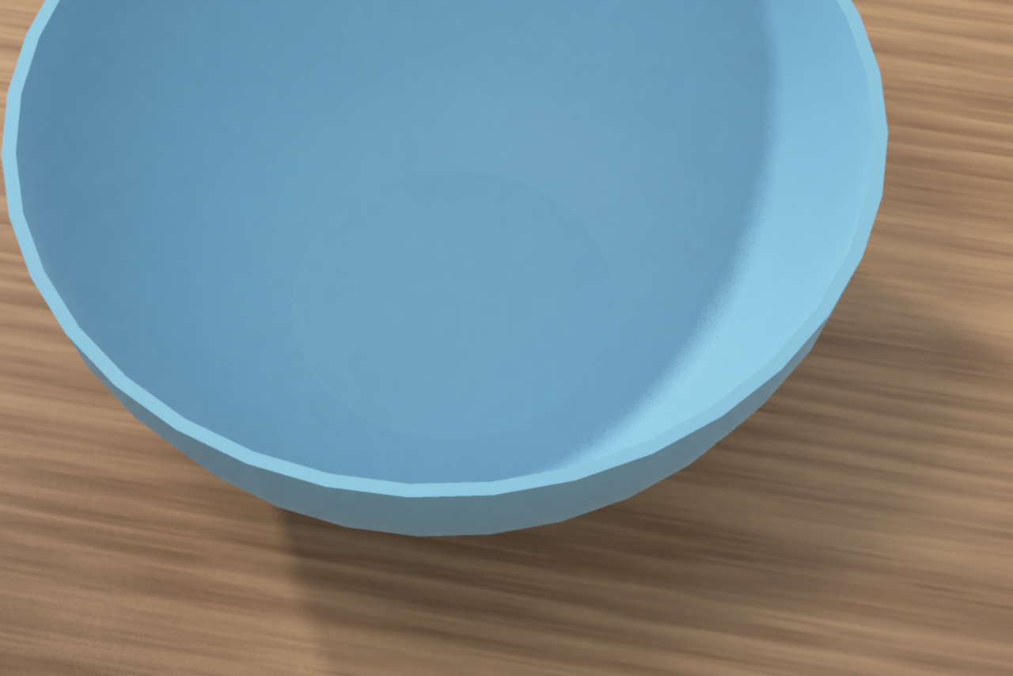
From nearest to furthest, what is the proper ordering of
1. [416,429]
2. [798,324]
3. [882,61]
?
[798,324]
[416,429]
[882,61]

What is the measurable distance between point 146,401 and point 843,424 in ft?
0.566

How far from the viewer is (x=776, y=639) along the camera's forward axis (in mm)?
586

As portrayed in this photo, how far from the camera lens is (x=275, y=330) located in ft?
2.050

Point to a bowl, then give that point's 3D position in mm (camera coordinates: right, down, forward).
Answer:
(444, 234), at (-15, -25, 641)

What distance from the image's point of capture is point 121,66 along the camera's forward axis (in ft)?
2.014

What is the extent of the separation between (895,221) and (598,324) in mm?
80

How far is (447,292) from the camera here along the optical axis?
63.2cm

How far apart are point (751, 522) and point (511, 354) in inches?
2.72

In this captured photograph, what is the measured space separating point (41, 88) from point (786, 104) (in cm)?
16.9

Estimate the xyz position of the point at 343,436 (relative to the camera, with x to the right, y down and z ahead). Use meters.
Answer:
(-0.037, 0.023, 0.608)

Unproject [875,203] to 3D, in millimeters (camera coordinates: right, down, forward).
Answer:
(77, -28, 556)

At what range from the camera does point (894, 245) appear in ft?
2.111

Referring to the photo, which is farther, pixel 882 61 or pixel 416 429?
pixel 882 61

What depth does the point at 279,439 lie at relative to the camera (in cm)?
59.9

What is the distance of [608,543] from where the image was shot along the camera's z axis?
0.600 m

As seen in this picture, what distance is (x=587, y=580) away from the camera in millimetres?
594

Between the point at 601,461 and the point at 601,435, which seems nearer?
the point at 601,461
